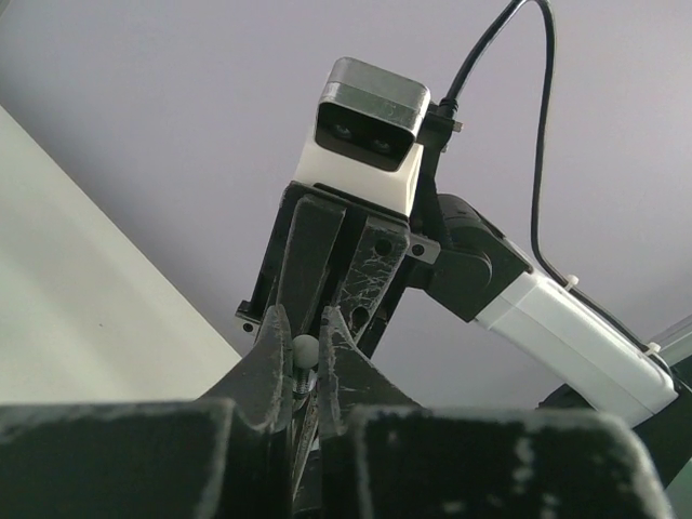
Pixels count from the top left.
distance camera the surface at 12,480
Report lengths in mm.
29
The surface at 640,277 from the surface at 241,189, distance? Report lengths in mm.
585
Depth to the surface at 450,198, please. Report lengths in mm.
352
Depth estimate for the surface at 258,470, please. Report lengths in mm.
49
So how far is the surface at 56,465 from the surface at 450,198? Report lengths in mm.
341
